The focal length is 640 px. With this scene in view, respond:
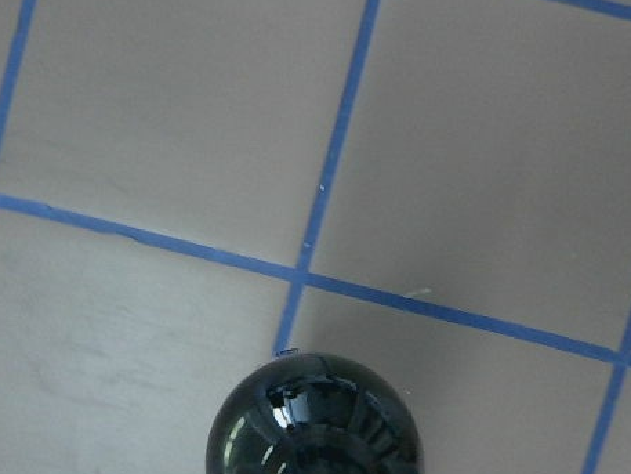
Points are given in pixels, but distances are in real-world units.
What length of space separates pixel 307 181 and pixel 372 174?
4.7 centimetres

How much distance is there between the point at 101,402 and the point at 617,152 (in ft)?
1.354

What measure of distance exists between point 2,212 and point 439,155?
0.319m

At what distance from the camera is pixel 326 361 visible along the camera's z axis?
213 mm

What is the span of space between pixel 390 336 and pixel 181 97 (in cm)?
22.8

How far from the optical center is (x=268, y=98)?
1.515ft

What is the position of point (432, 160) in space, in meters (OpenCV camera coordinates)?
(0.083, -0.054, 0.465)

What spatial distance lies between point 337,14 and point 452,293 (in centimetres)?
21.5

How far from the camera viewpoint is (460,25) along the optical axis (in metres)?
0.467

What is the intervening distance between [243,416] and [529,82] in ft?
1.183

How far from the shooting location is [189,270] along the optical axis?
0.459m

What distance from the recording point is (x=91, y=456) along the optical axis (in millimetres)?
455

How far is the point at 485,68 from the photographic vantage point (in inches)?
18.38

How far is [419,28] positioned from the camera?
466 millimetres

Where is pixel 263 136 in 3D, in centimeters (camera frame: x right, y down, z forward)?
(-3.8, -7.2, 46.2)

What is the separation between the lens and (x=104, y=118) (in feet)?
1.503

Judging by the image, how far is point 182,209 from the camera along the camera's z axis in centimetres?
45.9

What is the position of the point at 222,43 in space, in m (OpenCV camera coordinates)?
(-0.066, -0.138, 0.461)
